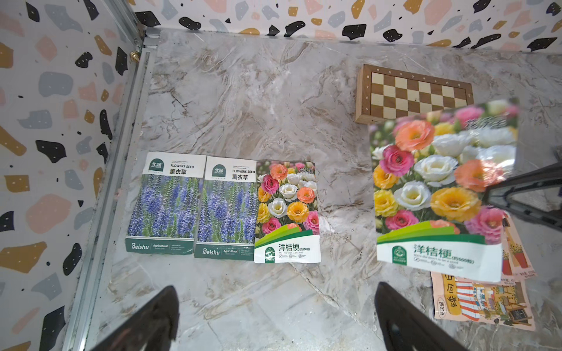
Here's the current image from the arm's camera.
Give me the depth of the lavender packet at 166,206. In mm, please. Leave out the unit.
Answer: 348
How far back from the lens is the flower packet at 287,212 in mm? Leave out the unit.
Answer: 357
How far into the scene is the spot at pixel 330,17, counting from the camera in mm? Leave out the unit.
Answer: 460
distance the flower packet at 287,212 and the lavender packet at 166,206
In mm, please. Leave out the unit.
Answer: 214
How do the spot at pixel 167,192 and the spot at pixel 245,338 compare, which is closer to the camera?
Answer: spot at pixel 245,338
